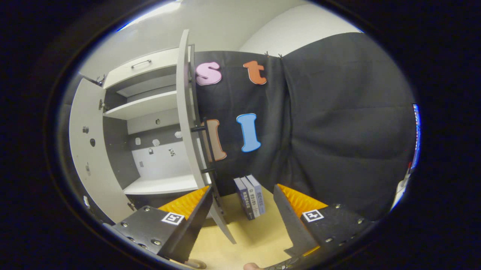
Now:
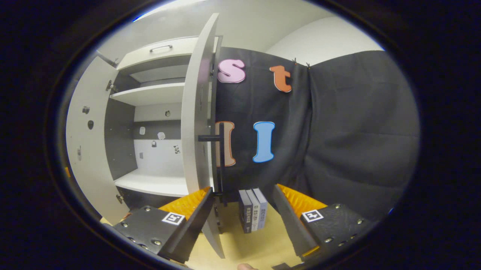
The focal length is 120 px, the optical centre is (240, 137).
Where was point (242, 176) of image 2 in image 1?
[235, 167]
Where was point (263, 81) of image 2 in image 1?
[239, 78]
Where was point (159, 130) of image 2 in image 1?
[153, 138]
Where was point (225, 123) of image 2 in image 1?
[210, 122]
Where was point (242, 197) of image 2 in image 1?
[238, 183]
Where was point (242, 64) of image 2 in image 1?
[217, 66]
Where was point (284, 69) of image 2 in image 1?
[257, 64]
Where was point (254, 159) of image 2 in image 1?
[243, 149]
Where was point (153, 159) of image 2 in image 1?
[153, 165]
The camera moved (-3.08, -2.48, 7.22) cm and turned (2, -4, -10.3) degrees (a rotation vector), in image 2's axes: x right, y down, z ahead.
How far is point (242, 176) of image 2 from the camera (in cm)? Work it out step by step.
Same point in image 1: (235, 167)
Lens distortion: too large to triangulate
Depth ≈ 76.9 cm
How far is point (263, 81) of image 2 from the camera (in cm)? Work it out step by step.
Same point in image 1: (239, 78)
Lens distortion: too large to triangulate
Depth ≈ 78.4 cm
